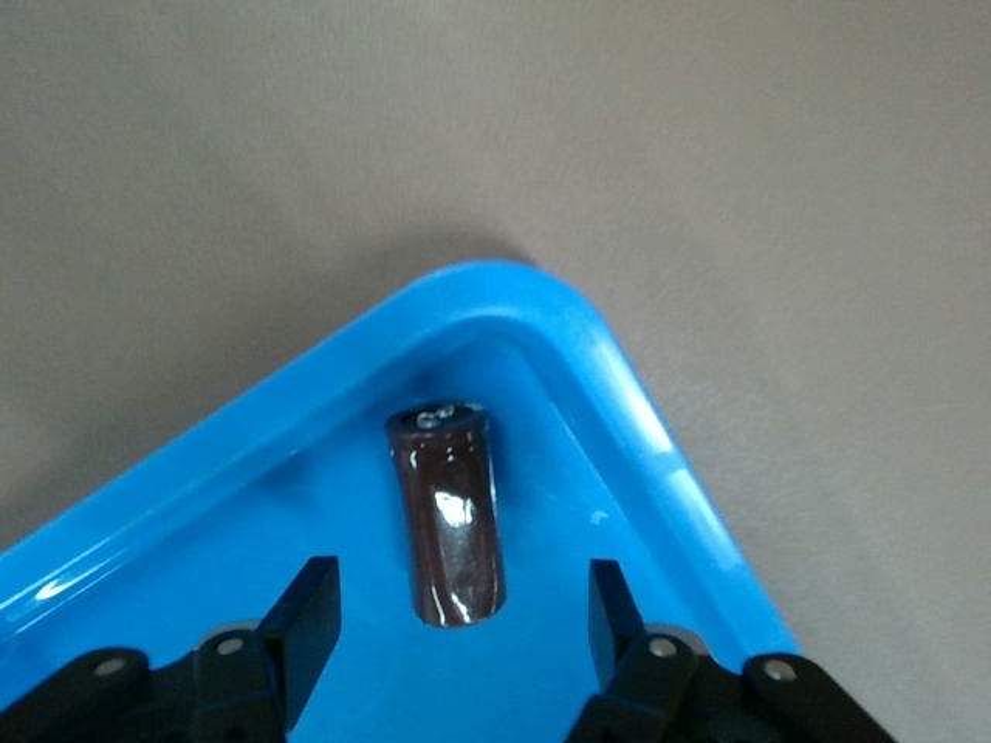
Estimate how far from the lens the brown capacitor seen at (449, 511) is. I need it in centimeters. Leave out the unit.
16.7

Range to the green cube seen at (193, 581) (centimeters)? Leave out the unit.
Not in the image

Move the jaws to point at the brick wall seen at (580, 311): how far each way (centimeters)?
Not in this picture

